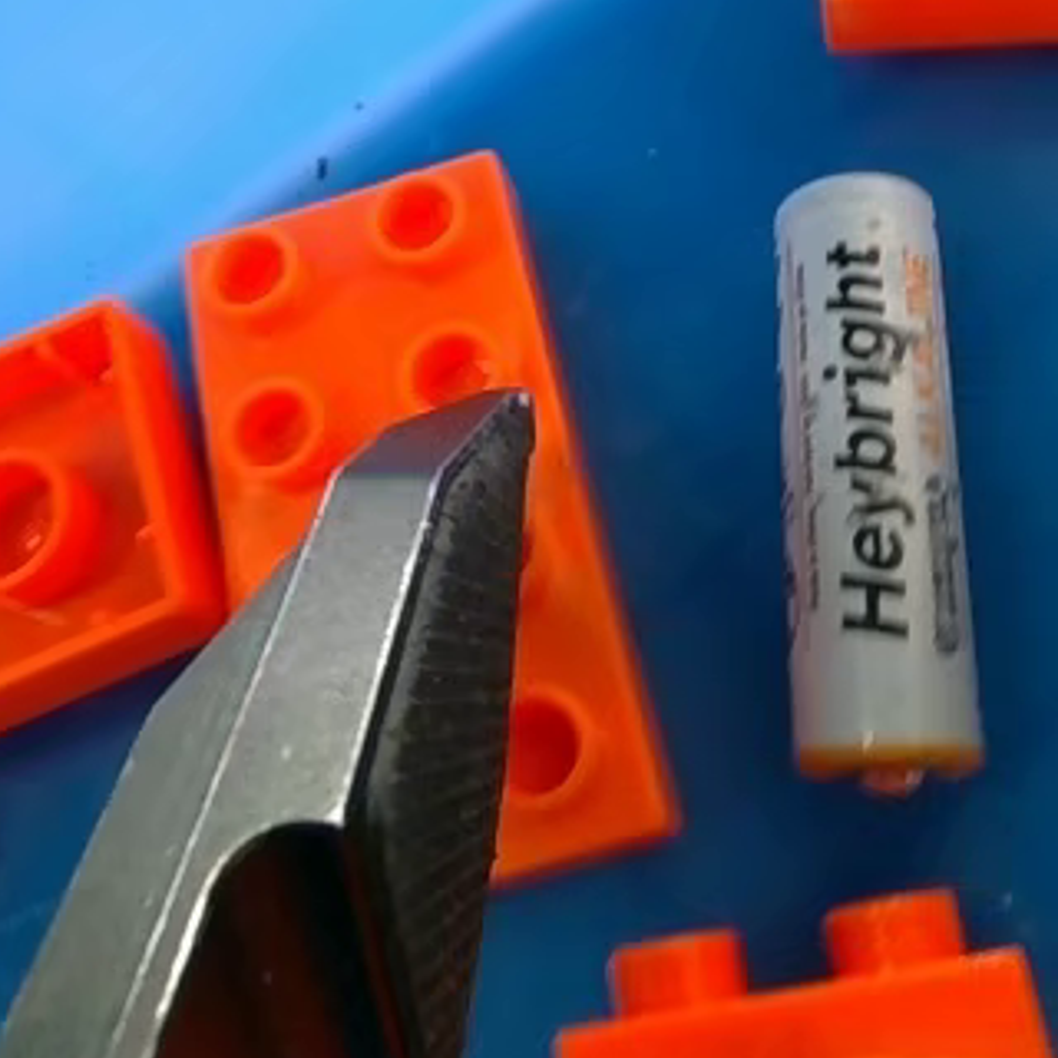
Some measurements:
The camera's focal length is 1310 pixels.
Physically, the silver-grey battery is about 5.0 cm in length.
The breadth of the silver-grey battery is about 1.4 cm.
The camera is separated from the silver-grey battery by 9.8 cm.
